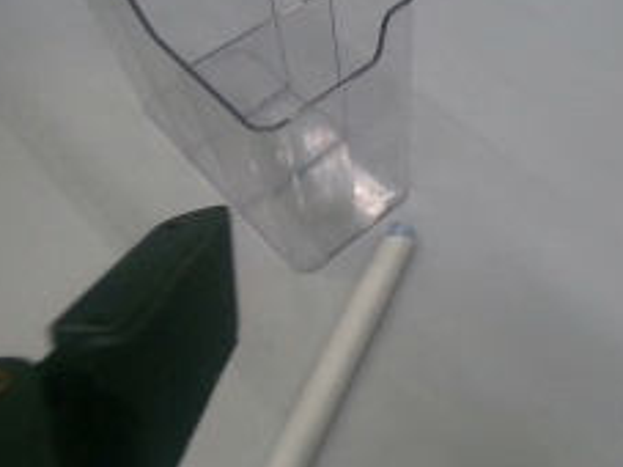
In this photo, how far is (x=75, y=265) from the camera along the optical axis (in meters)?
0.251

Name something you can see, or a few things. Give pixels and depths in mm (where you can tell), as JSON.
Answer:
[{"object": "clear box", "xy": [245, 53]}, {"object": "white stick", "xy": [333, 385], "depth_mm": 205}]

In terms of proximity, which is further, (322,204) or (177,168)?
(177,168)

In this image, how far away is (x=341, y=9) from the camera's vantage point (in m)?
0.202

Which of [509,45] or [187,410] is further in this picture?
[509,45]

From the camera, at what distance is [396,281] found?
0.226 metres

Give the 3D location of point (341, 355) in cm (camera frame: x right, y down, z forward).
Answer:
(1.1, 4.2, 20.9)

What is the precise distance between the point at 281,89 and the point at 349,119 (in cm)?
11.3

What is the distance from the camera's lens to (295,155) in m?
0.176

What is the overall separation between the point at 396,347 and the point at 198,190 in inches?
4.32

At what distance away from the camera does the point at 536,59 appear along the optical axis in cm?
28.6

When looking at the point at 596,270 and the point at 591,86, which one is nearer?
the point at 596,270

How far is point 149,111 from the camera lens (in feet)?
0.913

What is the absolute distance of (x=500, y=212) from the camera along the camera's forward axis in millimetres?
242

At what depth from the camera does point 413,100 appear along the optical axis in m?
0.280

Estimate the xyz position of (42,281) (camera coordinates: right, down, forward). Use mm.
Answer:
(-104, 18, 249)

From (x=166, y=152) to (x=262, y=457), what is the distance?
142mm

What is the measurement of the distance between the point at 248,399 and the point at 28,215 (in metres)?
0.128
